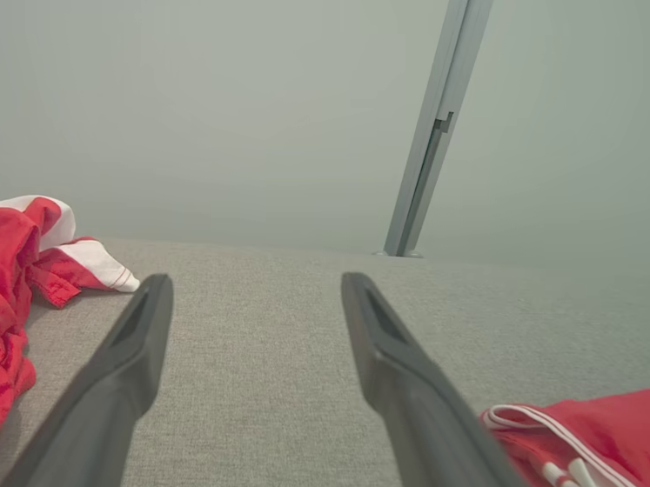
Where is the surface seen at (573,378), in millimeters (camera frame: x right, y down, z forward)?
(181, 99, 344)

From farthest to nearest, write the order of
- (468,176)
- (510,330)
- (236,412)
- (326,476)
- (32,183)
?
(468,176)
(32,183)
(510,330)
(236,412)
(326,476)

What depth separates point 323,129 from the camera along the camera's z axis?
721 millimetres

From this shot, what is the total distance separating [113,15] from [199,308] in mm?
499

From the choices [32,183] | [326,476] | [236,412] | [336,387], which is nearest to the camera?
[326,476]

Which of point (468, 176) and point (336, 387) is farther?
point (468, 176)

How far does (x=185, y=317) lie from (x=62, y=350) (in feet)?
0.292

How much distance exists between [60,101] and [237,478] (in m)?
0.640

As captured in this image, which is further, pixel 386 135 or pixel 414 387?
pixel 386 135

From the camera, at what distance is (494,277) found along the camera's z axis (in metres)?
0.501

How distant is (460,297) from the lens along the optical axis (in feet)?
1.435

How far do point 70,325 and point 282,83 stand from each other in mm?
506

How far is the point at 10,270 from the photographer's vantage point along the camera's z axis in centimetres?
25.3

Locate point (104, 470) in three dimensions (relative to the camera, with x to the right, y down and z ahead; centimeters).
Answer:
(-3.4, 3.5, 6.3)

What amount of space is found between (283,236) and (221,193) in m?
0.140

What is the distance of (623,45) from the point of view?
0.754 metres

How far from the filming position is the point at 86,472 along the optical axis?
58 mm

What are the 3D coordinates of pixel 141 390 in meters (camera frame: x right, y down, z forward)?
(-0.034, 0.028, 0.078)

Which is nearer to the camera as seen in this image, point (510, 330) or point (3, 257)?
point (3, 257)

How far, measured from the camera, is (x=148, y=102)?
64.5 cm

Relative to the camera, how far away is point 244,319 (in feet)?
1.104

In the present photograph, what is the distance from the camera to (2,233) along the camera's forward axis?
0.272m

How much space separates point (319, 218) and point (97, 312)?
20.37 inches
